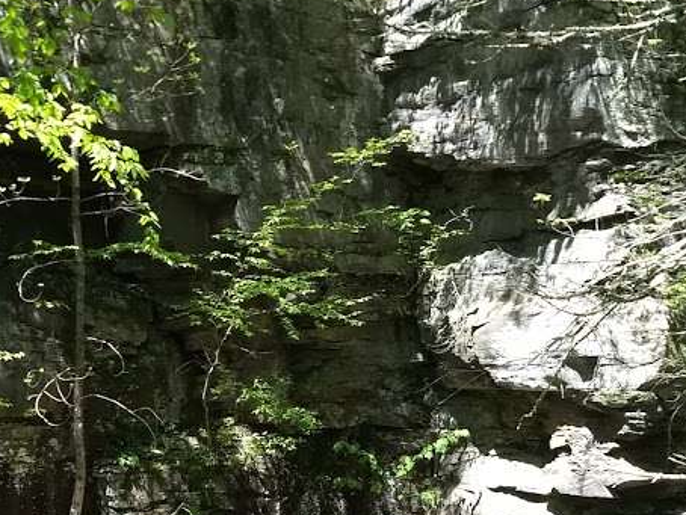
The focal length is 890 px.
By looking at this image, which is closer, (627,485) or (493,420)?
(627,485)

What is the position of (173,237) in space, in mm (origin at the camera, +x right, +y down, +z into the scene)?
(-2447, -267, 12680)

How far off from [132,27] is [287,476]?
6.78 meters

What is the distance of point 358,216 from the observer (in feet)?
44.2

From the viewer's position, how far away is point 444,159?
1334 centimetres

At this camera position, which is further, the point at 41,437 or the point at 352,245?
the point at 352,245

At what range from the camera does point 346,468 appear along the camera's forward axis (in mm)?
13777

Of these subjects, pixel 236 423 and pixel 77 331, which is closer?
pixel 77 331

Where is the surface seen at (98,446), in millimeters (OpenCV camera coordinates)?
(-3413, 2637, 11959)

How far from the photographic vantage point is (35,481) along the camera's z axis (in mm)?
11202

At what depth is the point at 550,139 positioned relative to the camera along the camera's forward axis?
12.5 m

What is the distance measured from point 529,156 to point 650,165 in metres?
1.62

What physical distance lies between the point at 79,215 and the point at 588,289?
730cm

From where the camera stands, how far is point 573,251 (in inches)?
483

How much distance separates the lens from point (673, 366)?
10.8 meters

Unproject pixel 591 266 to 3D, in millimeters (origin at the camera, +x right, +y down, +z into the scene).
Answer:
(3178, 158, 11865)

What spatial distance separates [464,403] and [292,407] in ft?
8.68

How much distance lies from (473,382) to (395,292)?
1.90 metres

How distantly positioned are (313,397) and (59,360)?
4.06 m

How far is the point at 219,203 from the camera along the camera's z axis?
12920 mm

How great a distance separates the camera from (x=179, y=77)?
1228 centimetres
